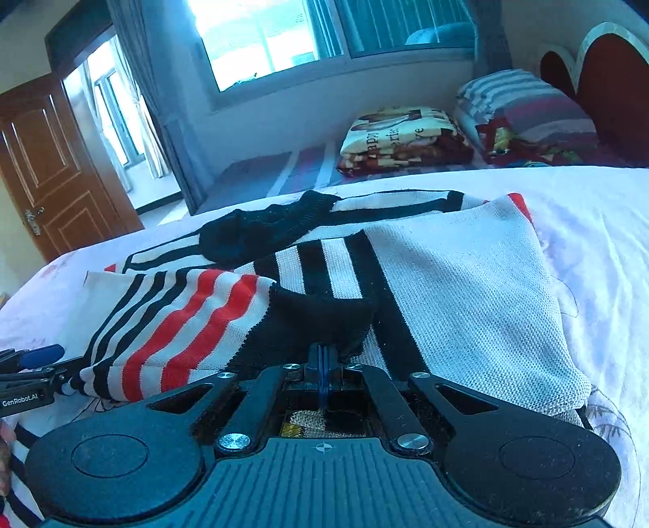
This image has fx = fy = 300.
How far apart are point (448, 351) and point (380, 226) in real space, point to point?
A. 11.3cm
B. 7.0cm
A.
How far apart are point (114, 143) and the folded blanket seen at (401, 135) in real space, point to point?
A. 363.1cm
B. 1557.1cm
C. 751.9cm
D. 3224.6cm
A.
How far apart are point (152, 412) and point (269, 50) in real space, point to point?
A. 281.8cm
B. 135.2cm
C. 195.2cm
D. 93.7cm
C.
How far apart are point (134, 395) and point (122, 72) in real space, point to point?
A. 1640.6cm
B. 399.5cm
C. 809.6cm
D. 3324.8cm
B.
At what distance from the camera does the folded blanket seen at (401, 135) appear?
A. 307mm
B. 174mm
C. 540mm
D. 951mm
D.
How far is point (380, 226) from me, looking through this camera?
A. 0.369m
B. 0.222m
B.
